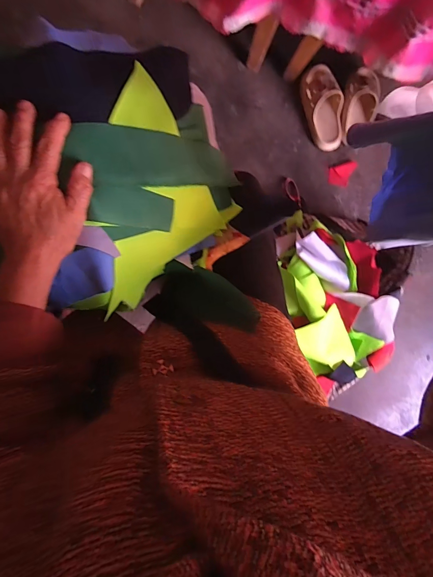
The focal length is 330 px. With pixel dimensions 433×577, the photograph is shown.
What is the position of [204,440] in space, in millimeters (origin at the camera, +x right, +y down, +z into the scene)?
(-9, 110, 237)

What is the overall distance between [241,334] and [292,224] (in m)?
0.492

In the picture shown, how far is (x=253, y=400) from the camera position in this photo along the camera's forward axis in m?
0.284

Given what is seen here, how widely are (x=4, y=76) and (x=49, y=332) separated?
50.3 cm

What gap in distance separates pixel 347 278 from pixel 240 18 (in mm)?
595

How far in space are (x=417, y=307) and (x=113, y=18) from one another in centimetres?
111.3

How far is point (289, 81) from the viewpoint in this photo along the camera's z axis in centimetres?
91.0

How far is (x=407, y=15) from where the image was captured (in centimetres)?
51.7

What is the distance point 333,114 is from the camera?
0.895 m

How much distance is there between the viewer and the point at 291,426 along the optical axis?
0.269m

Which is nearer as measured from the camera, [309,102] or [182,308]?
[182,308]

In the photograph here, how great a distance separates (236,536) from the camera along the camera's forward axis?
162 millimetres

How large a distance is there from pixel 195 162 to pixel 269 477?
13.19 inches

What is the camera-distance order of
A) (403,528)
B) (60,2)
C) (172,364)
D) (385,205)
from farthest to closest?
(60,2) > (385,205) > (172,364) > (403,528)

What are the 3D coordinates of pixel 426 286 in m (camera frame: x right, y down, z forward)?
(0.613, -0.005, 0.957)

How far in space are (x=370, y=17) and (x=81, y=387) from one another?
2.400 ft

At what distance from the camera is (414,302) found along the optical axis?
939 millimetres

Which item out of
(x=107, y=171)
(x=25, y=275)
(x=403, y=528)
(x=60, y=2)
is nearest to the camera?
(x=403, y=528)

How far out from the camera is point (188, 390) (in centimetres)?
28.0

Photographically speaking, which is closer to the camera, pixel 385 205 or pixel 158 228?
pixel 158 228

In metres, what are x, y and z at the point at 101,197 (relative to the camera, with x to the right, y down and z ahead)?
(-0.122, -0.097, 0.349)

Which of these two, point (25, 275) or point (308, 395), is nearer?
point (25, 275)

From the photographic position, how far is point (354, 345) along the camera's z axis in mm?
816
